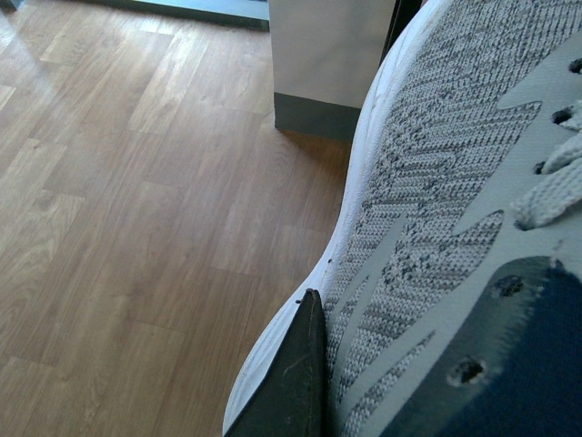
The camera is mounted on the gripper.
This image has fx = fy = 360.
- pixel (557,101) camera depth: 0.073m
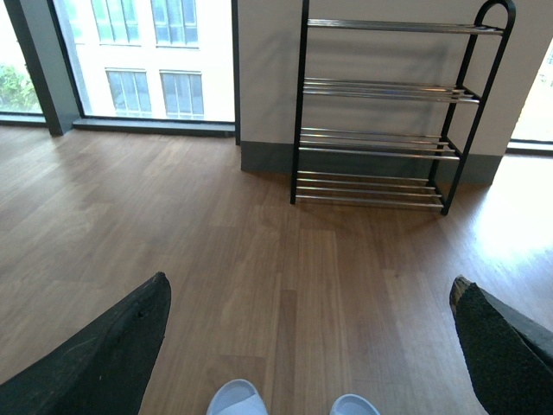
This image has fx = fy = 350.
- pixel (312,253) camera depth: 0.899m
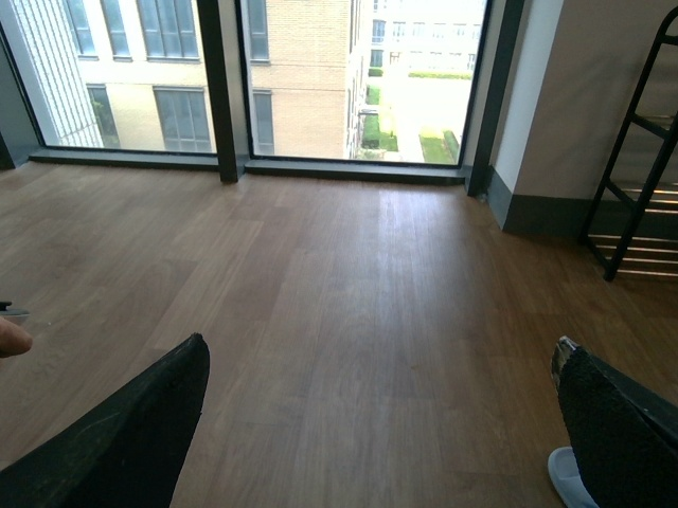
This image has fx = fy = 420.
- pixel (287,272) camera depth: 1.015m
